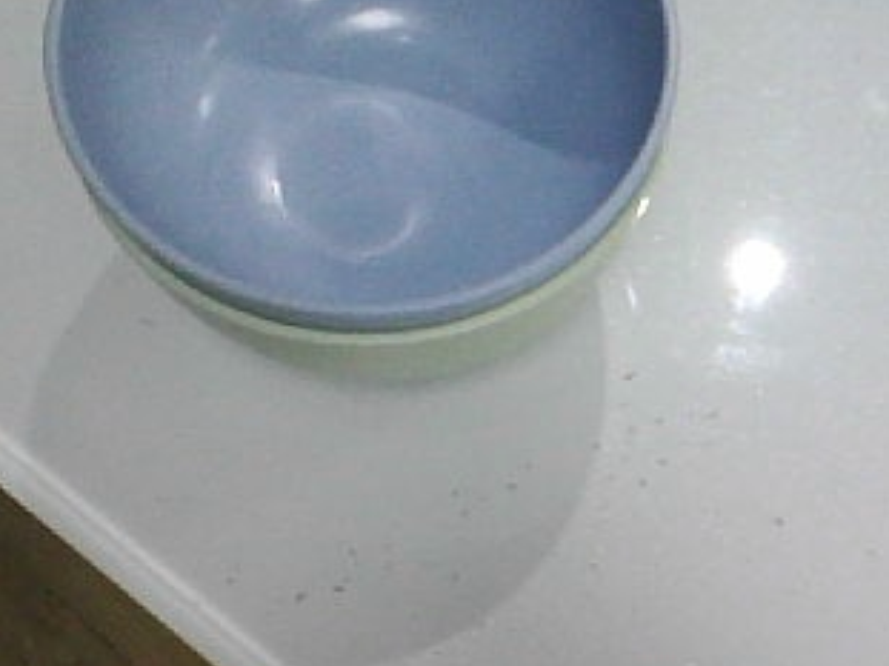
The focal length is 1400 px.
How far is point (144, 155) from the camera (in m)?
0.324
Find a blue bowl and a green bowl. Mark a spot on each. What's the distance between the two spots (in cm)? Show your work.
Blue bowl: pixel (361, 67), depth ≈ 36.1 cm
Green bowl: pixel (390, 344), depth ≈ 29.3 cm
Offset across the image ≈ 7.9 cm
Depth offset = 36.1 - 29.3 = 6.8 cm
Total distance = sqrt(offset across the image^2 + depth offset^2) = sqrt(7.9^2 + 6.8^2) = 10.4 cm
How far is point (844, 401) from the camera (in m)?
0.356
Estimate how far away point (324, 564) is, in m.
0.333
